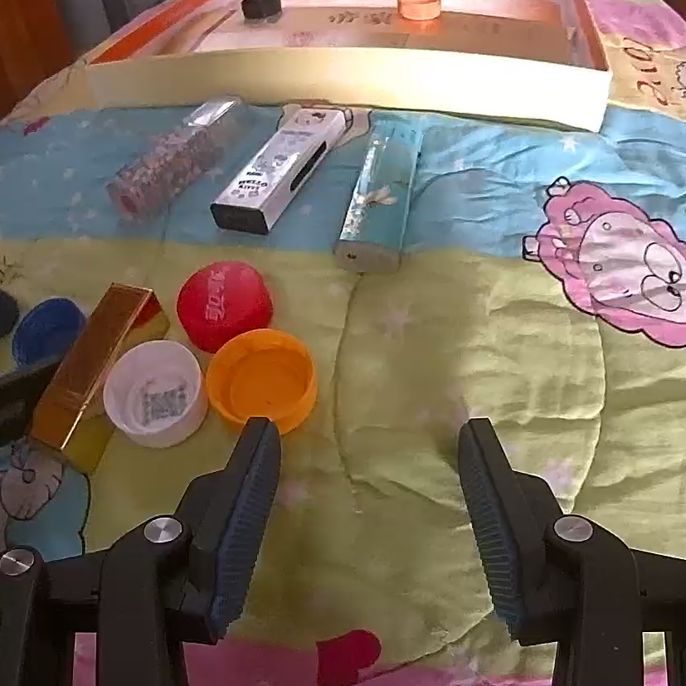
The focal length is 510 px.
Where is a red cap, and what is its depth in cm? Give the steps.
Position in the image: (223, 305)
Opposite edges: (180, 324), (265, 282)
Size in pixels = √((265 - 180)² + (324 - 282)²) = 95 px
True size ≈ 3.0 cm
Depth = focal length · true size / size in pixels = 510 · 3.0 / 95 = 16.1 cm
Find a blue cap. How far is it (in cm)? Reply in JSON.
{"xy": [47, 330], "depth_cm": 15.2}
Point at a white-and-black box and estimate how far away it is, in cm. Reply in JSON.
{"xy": [279, 171], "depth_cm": 19.7}
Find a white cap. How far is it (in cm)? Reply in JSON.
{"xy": [157, 392], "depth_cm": 13.9}
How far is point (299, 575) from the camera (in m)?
0.109
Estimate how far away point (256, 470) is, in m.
0.096
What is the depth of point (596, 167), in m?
0.202
